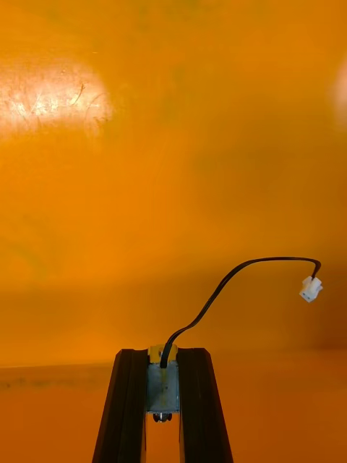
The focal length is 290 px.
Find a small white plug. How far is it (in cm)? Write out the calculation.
Location: (310, 290)
Edges: (303, 297), (317, 278)
Apparent span = √((317 − 303)² + (297 − 278)²) = 24 px
Actual span ≈ 1.3 cm
Distance from the camera = focal length × actual span / apparent span = 290 × 1.3 / 24 = 15.7 cm
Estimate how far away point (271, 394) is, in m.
0.151
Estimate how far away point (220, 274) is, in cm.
15.5
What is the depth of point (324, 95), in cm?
12.7
